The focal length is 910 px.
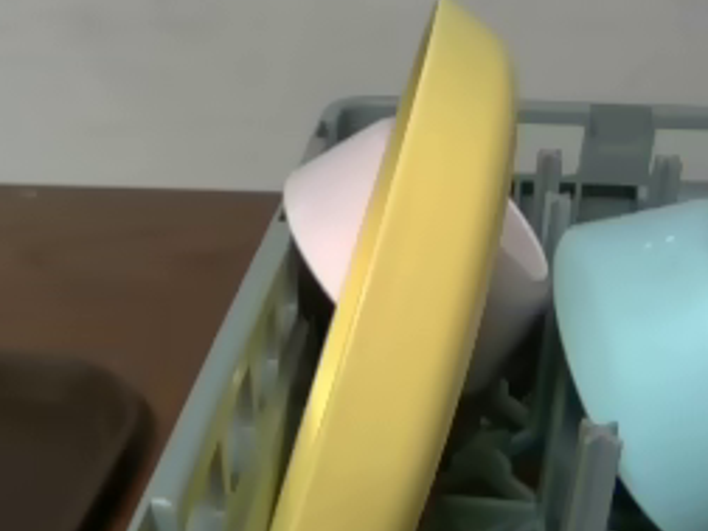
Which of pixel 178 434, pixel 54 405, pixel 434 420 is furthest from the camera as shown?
pixel 54 405

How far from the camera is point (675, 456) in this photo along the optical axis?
0.265 m

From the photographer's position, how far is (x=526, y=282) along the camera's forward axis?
0.353 metres

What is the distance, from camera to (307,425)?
0.163 m

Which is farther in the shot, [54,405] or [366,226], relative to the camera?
[54,405]

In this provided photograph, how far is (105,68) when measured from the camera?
0.589 m

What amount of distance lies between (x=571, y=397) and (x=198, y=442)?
134 mm

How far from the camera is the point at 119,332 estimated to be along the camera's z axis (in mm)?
465

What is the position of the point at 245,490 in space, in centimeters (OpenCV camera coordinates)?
(-3.3, 6.8, 27.2)

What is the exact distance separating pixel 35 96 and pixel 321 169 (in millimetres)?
320

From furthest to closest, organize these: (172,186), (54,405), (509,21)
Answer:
(172,186) → (509,21) → (54,405)

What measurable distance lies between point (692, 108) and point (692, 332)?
22.9 centimetres

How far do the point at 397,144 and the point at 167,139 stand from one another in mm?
451

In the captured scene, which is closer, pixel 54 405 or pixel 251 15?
pixel 54 405

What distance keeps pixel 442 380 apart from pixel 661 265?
0.149 m

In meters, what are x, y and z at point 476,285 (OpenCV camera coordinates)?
(0.022, 0.004, 0.168)

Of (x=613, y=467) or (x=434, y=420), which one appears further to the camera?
(x=613, y=467)

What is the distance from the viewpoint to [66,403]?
1.330 feet

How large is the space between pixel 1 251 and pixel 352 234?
30.7cm

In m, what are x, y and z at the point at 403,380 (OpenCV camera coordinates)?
(0.008, 0.020, 0.159)

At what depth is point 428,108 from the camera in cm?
18.4

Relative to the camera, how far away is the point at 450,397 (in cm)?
16.2

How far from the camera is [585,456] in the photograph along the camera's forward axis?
9.80 inches
